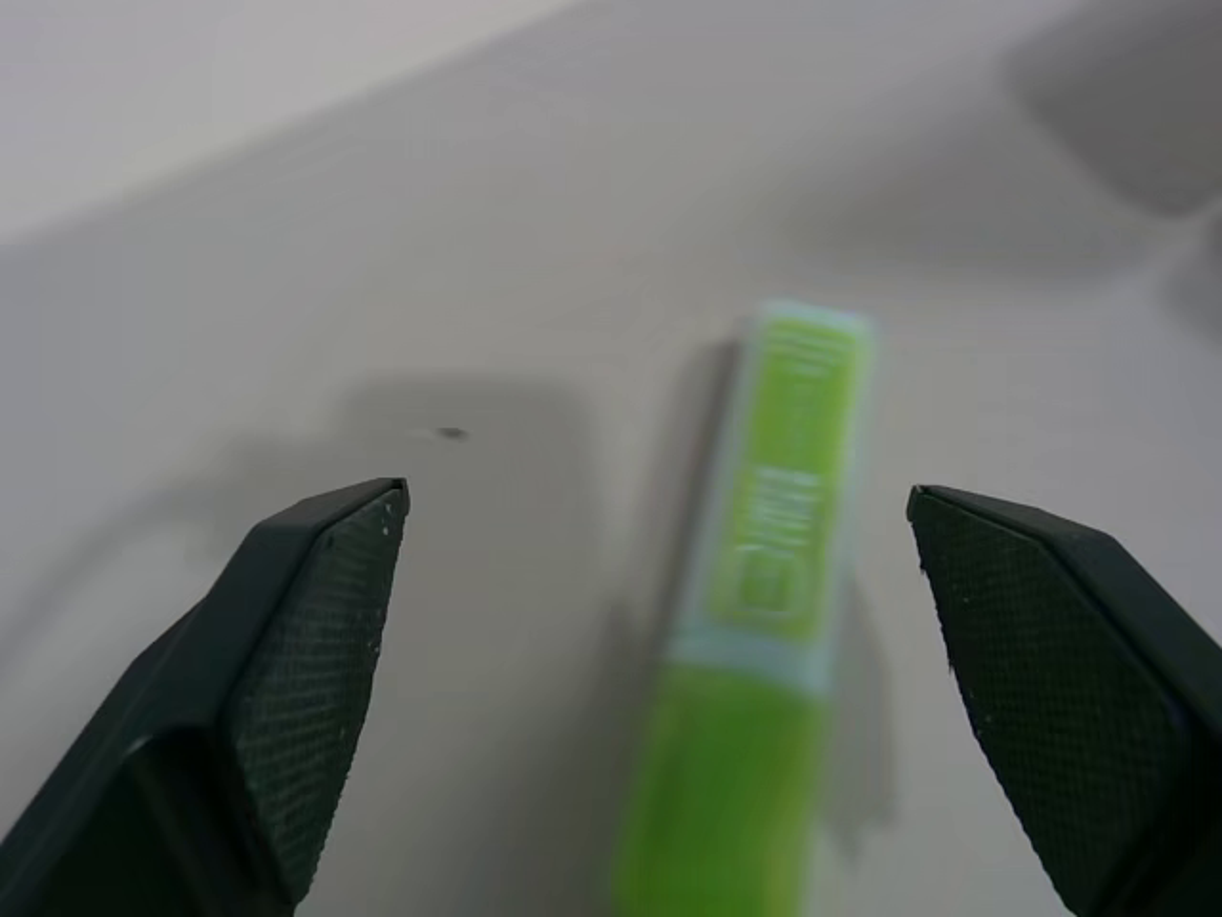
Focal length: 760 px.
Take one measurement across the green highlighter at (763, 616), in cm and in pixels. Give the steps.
Real span ≈ 2.4 cm
Edge pixels: (681, 606), (836, 626)
Span in pixels = √((836 − 681)² + (626 − 606)²) = 156 px
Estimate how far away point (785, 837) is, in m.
0.096
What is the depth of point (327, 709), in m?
0.074
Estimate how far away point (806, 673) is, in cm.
10.8
